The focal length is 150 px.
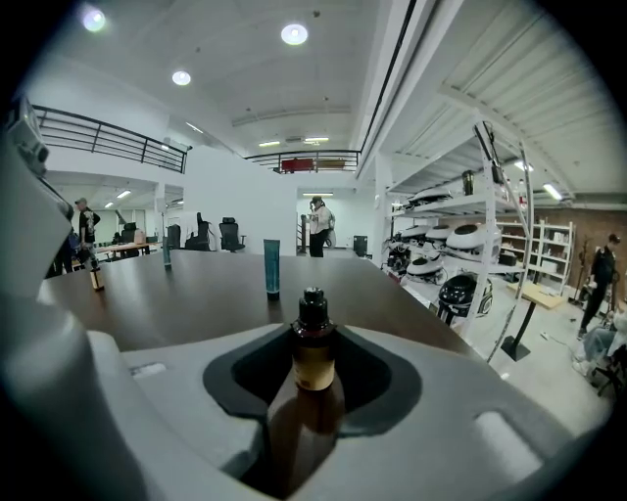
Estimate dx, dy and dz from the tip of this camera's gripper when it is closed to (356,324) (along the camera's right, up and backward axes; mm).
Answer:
(65, -48, -92)

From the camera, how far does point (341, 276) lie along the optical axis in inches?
16.60

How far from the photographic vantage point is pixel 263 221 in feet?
12.031

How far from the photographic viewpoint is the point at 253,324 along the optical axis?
18.7 cm

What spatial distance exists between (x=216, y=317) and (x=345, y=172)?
211.78 inches

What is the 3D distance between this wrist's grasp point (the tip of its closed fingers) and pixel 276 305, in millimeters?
155

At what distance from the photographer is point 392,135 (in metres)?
1.728

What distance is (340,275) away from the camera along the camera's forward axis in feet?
1.420

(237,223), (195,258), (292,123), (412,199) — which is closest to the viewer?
(195,258)

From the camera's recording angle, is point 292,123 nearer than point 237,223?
No

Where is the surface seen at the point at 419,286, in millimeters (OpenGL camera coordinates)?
(1098, -336, -1360)

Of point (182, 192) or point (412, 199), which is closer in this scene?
point (412, 199)

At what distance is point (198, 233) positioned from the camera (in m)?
1.900

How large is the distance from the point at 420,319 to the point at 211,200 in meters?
4.904

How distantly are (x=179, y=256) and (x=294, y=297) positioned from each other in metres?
0.716

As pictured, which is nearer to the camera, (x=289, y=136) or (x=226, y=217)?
(x=226, y=217)

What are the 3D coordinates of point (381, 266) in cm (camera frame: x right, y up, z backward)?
(115.1, -21.4, -245.9)

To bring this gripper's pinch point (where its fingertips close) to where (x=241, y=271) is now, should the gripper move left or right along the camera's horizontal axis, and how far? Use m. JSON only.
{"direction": "left", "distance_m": 0.220}

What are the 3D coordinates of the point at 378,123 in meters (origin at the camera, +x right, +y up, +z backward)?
(0.999, 2.082, -1.793)

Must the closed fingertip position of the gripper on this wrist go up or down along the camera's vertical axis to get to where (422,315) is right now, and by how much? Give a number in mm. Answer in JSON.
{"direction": "down", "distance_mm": 51}

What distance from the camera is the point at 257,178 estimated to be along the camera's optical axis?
3.474 metres

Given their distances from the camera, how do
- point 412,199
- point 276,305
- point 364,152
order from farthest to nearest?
1. point 364,152
2. point 412,199
3. point 276,305

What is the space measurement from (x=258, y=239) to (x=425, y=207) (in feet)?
11.879

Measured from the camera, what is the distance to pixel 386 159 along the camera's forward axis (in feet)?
7.478

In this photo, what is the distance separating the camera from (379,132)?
198.7 centimetres

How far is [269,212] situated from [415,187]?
3204 mm

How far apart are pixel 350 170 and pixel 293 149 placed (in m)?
4.422
